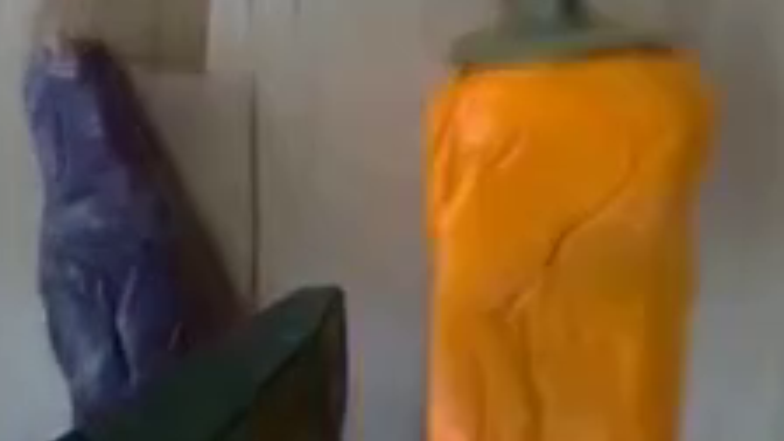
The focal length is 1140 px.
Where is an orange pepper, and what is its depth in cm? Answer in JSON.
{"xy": [540, 386], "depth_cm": 11.6}
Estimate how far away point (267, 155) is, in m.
0.140
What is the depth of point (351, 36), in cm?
13.7
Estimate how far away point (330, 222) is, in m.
0.142
